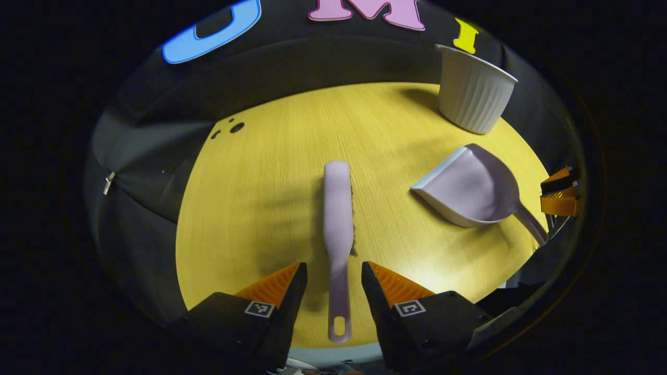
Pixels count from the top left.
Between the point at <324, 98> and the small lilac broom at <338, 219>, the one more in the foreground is the small lilac broom at <338, 219>.
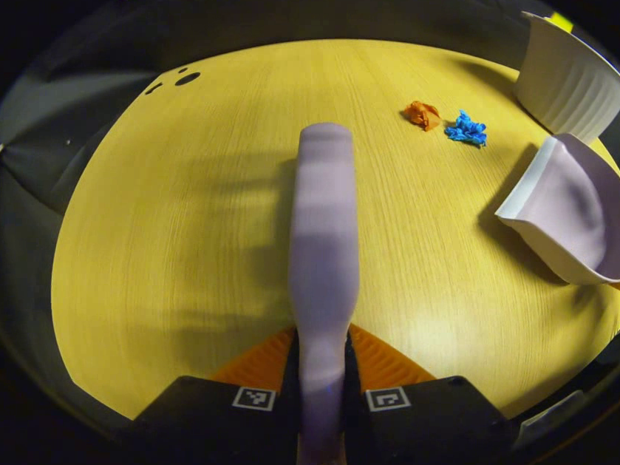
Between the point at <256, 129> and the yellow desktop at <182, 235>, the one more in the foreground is the yellow desktop at <182, 235>.
